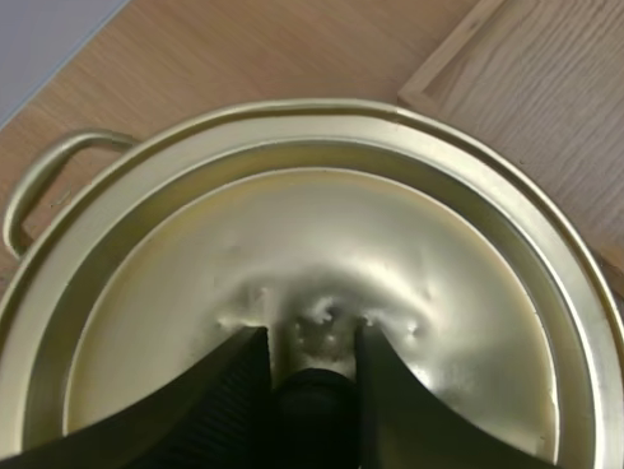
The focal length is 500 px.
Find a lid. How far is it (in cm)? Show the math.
Pixel: (307, 219)
Endpoints: (20, 268), (622, 329)
Span in pixels = sqrt((622 - 20)^2 + (329 - 268)^2) = 605 px
True span: about 16.0 cm
Depth = focal length * true span / span in pixels = 500 * 16.0 / 605 = 13.2 cm
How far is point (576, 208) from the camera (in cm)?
22.0
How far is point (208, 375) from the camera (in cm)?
9.4
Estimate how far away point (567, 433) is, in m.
0.133
